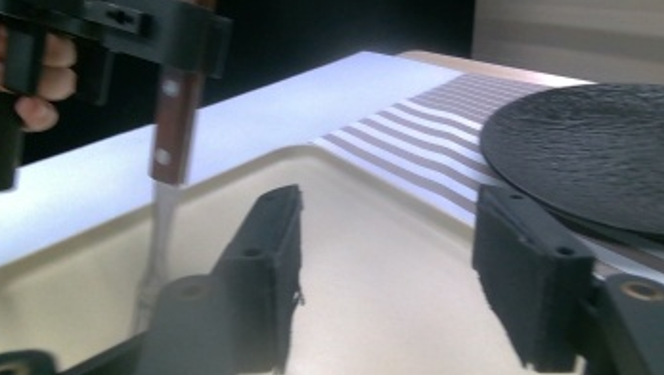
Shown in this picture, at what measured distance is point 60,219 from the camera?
0.345 metres

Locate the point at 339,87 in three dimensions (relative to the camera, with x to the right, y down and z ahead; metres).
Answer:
(0.010, -0.125, 0.519)

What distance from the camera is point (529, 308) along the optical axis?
0.073 metres

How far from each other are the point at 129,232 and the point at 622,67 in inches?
57.35

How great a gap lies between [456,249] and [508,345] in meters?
0.066

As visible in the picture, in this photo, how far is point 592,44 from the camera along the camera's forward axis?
1.278 m

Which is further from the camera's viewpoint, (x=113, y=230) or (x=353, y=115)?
(x=353, y=115)

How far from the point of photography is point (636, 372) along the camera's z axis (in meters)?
0.051

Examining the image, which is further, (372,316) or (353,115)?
(353,115)

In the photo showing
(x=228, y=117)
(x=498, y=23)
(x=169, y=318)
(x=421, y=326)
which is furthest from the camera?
(x=498, y=23)

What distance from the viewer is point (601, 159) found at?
0.284 metres

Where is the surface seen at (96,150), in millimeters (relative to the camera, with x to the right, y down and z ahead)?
(-255, -40, 462)

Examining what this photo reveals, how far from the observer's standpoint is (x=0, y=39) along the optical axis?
0.610 feet

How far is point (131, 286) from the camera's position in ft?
0.847

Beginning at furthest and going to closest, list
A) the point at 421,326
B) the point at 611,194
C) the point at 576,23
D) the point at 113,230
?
the point at 576,23 → the point at 113,230 → the point at 611,194 → the point at 421,326

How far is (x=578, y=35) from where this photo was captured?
1.295 m

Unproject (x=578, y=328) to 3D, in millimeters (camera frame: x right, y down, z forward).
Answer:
(42, 24, 69)

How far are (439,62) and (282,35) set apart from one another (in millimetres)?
376

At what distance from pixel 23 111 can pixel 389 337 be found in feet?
0.692

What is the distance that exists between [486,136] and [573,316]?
0.851 feet

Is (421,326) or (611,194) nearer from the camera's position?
(421,326)

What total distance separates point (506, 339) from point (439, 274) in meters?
0.050

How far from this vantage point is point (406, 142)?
0.369m
